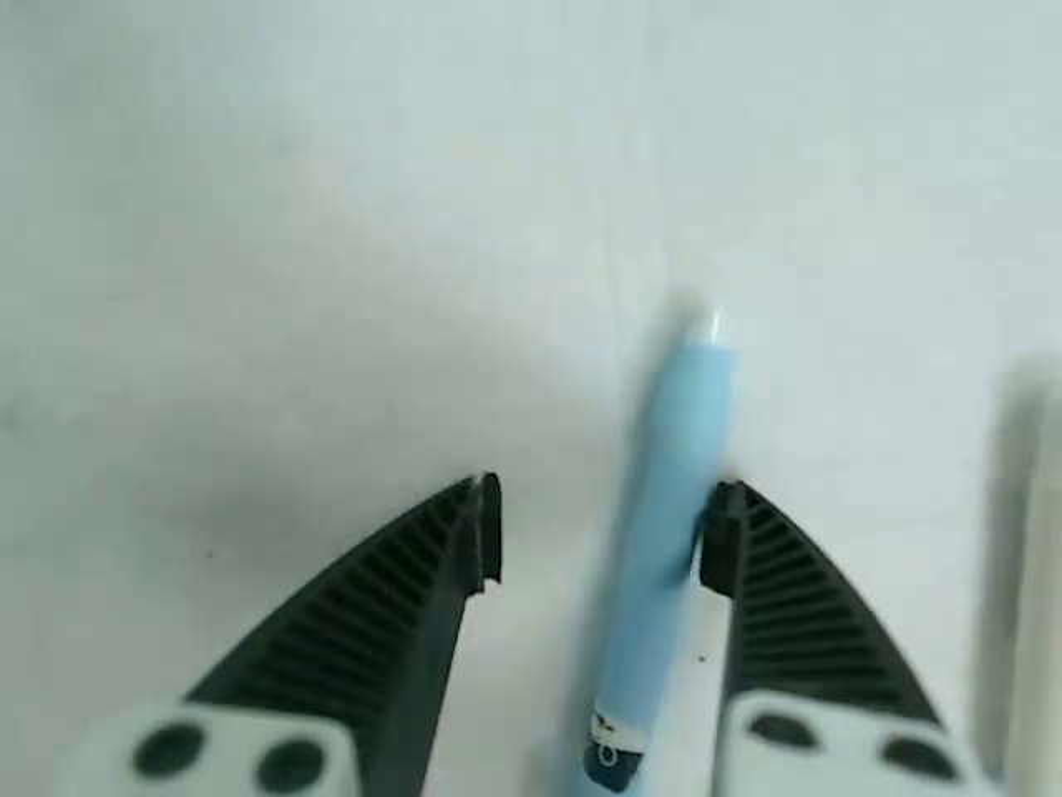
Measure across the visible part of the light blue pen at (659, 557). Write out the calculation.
Real size ≈ 1.2 cm
Opposite edges: (624, 550), (691, 564)
Size in pixels = √((691 - 624)² + (564 - 550)²) = 68 px
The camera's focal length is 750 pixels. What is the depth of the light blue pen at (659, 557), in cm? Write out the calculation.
Depth = focal length × real size / size in pixels = 750 × 1.2 / 68 = 13.2 cm
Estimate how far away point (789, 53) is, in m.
0.108
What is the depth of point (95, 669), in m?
0.145
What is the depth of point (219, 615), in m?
0.141
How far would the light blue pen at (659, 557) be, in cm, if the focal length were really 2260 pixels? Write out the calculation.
Depth = focal length × real size / size in pixels = 2260 × 1.2 / 68 = 39.9 cm
